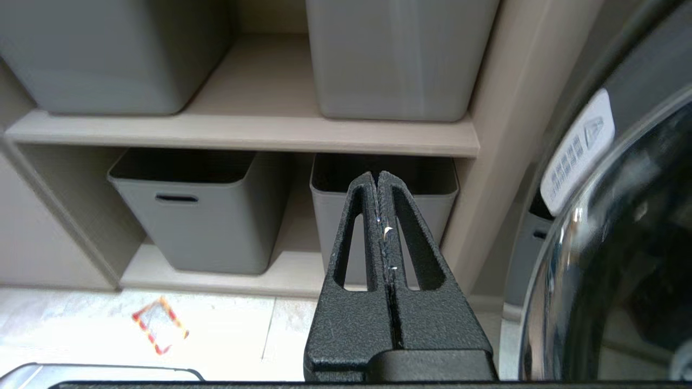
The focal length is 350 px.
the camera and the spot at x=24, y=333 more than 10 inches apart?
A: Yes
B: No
A: Yes
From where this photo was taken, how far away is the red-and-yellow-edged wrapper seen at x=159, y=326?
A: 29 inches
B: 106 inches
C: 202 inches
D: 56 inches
A: 29 inches
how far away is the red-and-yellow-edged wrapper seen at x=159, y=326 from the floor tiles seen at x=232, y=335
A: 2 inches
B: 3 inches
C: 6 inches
C: 6 inches
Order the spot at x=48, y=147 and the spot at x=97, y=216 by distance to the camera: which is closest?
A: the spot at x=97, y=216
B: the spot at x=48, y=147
B: the spot at x=48, y=147
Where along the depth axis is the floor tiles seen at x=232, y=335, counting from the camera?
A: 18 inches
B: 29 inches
B: 29 inches
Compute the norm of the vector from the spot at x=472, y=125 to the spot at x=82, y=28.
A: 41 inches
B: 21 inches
B: 21 inches
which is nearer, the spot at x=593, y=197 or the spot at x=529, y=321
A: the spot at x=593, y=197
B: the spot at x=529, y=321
A: the spot at x=593, y=197
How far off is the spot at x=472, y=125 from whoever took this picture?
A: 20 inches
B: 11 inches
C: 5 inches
A: 20 inches
